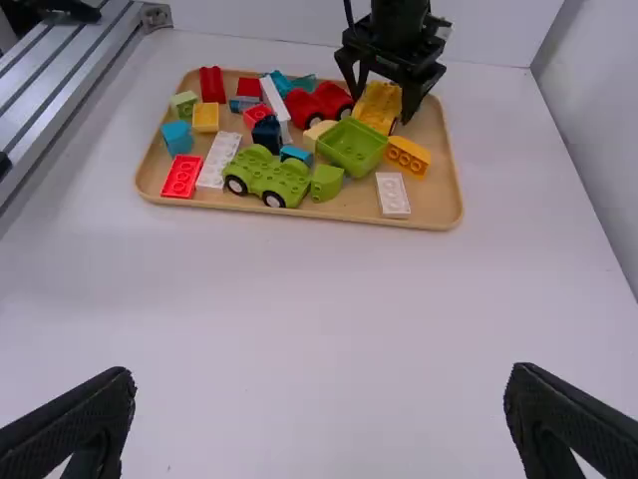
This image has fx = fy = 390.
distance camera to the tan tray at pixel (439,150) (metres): 0.525
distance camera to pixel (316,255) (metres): 0.412
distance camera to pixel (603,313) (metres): 0.399
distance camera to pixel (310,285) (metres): 0.391
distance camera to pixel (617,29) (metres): 0.517
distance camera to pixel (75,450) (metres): 0.074
